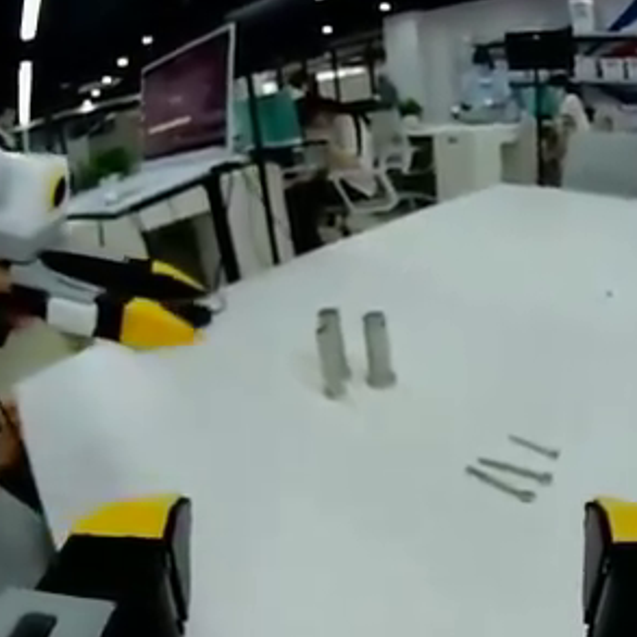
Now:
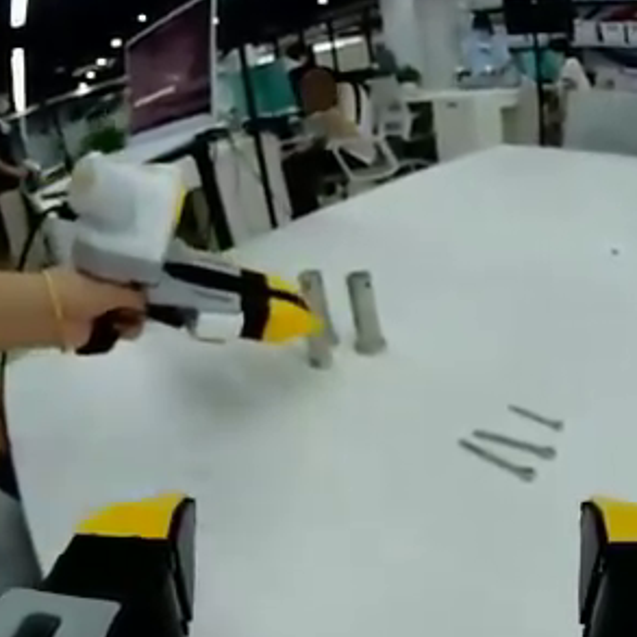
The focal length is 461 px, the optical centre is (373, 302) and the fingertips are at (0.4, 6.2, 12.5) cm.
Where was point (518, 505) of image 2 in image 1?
[518, 529]
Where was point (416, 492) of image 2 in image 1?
[424, 513]
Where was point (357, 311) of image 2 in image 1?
[370, 348]
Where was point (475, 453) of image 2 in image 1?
[478, 477]
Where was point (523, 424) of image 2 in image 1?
[522, 453]
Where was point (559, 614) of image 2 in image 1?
[557, 633]
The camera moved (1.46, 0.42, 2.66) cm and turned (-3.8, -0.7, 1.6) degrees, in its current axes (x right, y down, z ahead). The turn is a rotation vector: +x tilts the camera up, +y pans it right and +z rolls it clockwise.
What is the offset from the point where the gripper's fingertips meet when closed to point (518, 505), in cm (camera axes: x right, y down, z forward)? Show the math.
Match in image 1: (518, 529)
Lens distortion: too large to triangulate
Depth ≈ 21.8 cm
Right of the camera ≈ 7.7 cm
Down from the camera ≈ 10.7 cm
From the fingertips = (right, down, depth) - fingertips = (7.7, 10.7, 21.8) - (0.4, 6.2, 12.5) = (7.3, 4.5, 9.3) cm
Is that point where the fingertips would close? no
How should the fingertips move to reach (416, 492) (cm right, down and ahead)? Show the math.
Match in image 1: (424, 513)
Lens distortion: too large to triangulate
Depth ≈ 23.8 cm
Right of the camera ≈ 2.4 cm
Down from the camera ≈ 10.5 cm
From the fingertips = (right, down, depth) - fingertips = (2.4, 10.5, 23.8) - (0.4, 6.2, 12.5) = (2.0, 4.3, 11.3) cm
Is that point where the fingertips would close? no
